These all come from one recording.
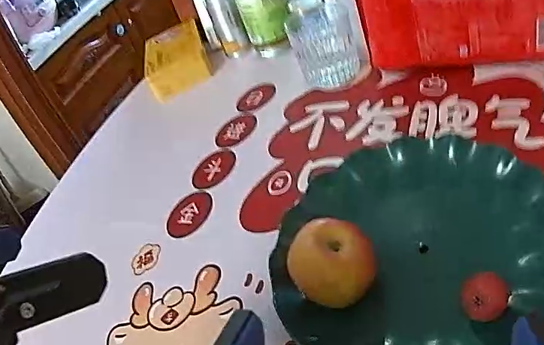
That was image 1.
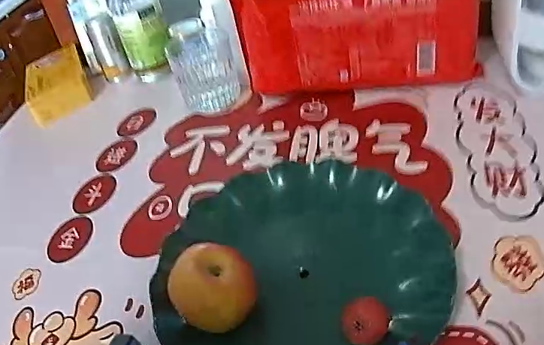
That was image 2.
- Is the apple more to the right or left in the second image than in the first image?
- Left.
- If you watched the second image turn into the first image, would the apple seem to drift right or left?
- Right.
